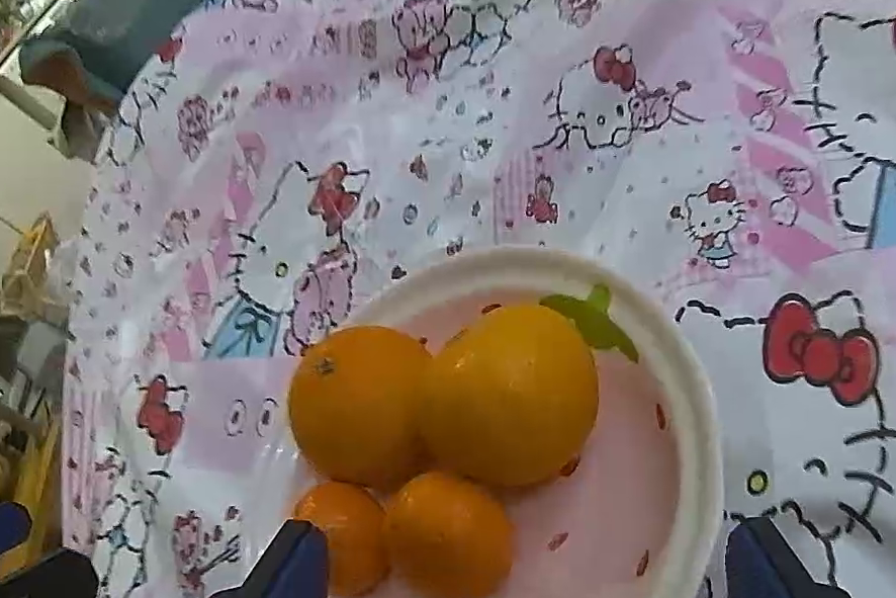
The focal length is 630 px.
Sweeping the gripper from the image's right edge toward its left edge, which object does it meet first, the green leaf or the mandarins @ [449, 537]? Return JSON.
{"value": "the green leaf"}

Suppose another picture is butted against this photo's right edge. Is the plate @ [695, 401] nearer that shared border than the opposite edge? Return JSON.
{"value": "yes"}

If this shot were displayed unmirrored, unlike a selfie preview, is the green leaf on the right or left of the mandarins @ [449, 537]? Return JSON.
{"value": "right"}

